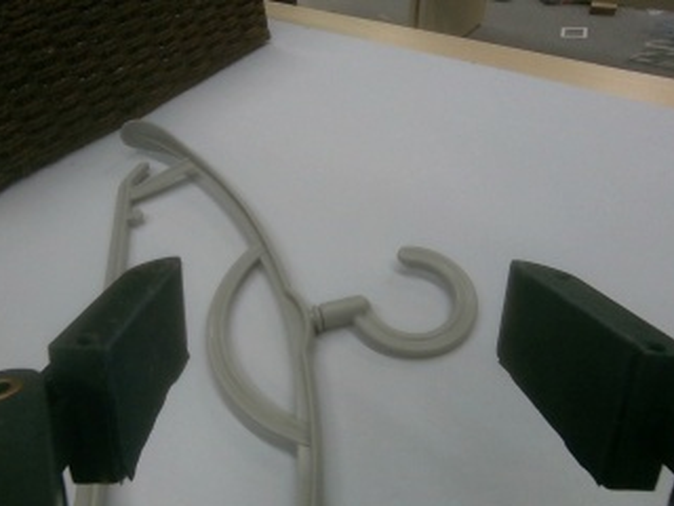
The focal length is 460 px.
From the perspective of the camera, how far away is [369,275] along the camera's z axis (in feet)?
0.829

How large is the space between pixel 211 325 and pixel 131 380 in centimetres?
16.0

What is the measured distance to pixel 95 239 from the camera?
0.281 metres

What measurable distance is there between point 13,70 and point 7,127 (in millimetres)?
39

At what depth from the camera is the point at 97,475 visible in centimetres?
6.9

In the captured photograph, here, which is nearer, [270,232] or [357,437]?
[357,437]

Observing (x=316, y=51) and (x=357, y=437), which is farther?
(x=316, y=51)

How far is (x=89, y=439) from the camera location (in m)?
0.067

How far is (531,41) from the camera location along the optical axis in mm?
1921

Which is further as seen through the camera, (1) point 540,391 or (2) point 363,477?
(2) point 363,477

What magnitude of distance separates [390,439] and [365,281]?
8.6 cm

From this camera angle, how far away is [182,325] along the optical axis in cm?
9.4

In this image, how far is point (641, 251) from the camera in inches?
10.12

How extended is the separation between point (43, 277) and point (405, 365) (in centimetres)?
21.6

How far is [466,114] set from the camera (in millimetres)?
361

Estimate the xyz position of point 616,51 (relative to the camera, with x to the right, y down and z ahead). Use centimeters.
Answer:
(105.0, -76.1, 181.3)

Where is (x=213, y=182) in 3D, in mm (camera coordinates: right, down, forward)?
(-85, -48, 308)
